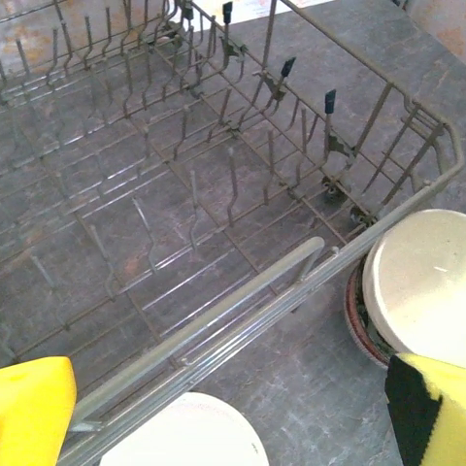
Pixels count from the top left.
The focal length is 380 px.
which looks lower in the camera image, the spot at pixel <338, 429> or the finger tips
The spot at pixel <338, 429>
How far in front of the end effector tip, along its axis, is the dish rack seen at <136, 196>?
~33.8 centimetres
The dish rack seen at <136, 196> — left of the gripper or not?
Yes
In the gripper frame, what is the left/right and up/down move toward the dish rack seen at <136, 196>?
Left: 10.5 centimetres; down: 7.9 centimetres
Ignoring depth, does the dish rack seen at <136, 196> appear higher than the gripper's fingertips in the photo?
Yes
